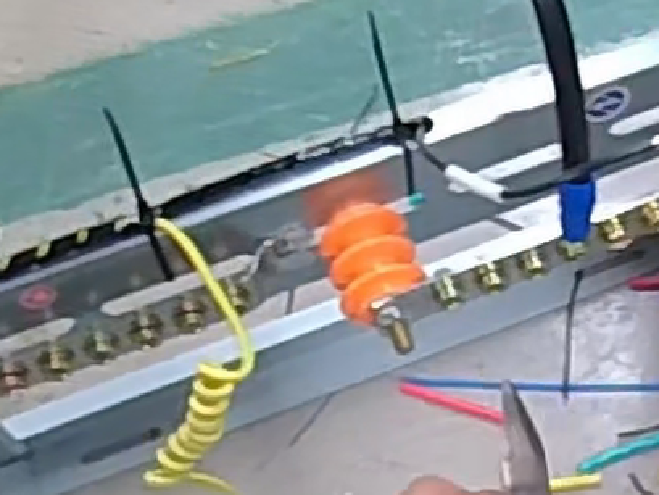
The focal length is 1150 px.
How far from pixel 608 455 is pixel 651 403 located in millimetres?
52

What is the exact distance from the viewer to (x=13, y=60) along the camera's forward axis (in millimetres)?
1079

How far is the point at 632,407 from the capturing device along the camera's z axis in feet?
2.676

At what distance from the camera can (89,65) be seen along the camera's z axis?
1049 mm

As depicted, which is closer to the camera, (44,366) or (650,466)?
(44,366)

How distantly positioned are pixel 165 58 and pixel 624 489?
554mm

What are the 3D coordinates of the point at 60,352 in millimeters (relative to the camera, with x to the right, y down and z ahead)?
(-98, 38, 443)

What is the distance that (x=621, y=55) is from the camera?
44.9cm

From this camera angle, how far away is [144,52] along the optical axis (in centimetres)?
106.9

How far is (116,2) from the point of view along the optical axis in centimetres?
107.3

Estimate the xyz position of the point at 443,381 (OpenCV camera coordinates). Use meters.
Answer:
(0.086, 0.100, 0.860)

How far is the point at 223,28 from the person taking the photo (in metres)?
1.075

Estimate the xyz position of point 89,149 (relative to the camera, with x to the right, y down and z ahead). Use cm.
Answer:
(-19.8, -8.3, 98.6)

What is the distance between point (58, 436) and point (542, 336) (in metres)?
0.362

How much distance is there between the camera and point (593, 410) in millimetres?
821

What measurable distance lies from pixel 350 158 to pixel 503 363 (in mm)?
468

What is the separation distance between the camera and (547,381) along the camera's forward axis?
0.835 meters

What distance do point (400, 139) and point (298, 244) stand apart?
0.197 feet

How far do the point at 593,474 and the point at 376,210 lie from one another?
0.429 metres

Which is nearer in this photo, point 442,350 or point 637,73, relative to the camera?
point 637,73
